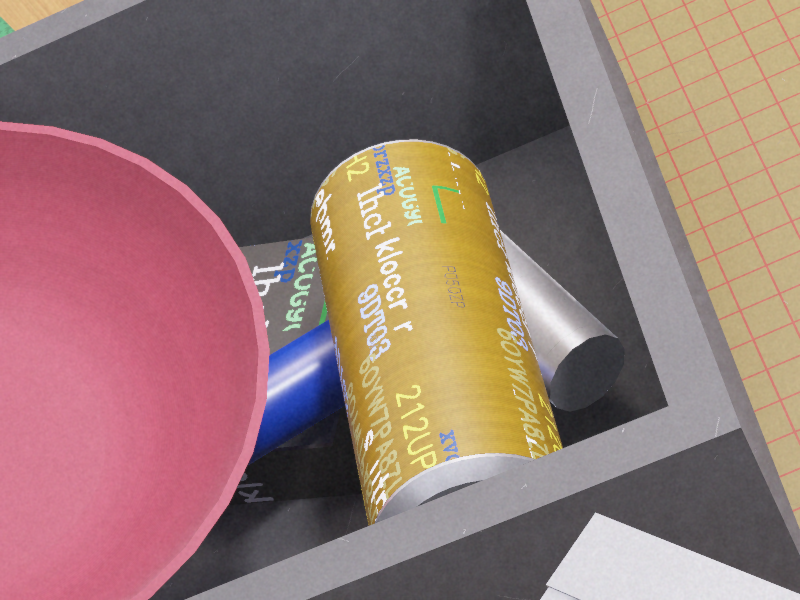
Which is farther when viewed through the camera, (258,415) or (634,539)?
(258,415)

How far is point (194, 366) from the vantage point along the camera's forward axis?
64.0 centimetres

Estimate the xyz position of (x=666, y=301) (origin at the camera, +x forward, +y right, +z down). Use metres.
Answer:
(0.534, 0.064, 0.000)

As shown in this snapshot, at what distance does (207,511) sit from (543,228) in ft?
0.627

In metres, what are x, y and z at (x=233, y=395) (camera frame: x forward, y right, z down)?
(0.619, -0.046, 0.026)

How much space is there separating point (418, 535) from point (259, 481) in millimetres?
183

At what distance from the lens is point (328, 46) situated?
720mm

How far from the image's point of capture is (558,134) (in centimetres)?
76.0

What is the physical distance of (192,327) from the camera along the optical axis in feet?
2.112

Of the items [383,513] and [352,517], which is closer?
[383,513]

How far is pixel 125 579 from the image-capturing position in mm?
601

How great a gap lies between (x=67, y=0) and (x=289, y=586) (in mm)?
462

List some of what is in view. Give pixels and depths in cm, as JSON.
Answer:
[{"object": "can", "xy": [426, 326], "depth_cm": 58.1}]

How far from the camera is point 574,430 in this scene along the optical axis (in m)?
0.675

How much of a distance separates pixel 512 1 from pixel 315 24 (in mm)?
64

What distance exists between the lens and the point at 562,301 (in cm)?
65.6

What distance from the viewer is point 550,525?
515mm
